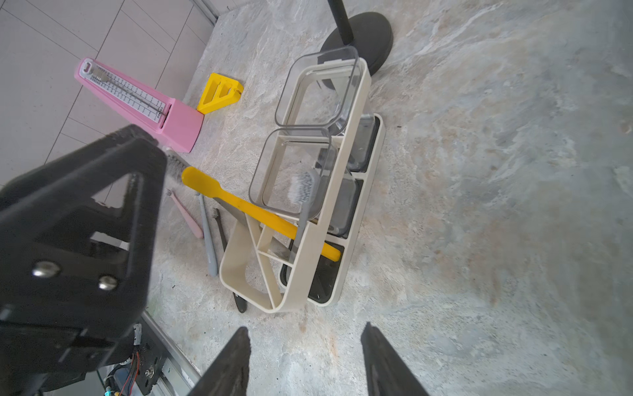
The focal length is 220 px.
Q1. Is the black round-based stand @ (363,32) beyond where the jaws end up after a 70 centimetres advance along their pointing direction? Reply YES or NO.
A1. NO

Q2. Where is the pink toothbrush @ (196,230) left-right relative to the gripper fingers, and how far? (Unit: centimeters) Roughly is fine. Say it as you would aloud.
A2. Left by twenty-two centimetres

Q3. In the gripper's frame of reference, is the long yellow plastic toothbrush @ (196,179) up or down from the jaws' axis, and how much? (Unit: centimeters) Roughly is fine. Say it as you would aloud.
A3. Up by four centimetres

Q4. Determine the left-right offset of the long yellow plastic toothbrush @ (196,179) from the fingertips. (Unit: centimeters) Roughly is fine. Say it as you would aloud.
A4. Left by seven centimetres

